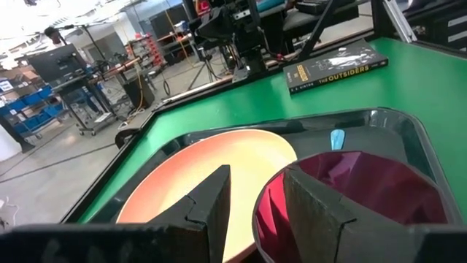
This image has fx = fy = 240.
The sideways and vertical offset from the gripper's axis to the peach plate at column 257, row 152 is 22 millimetres to the right and 97 millimetres down.
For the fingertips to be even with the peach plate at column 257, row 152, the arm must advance 241 millimetres.
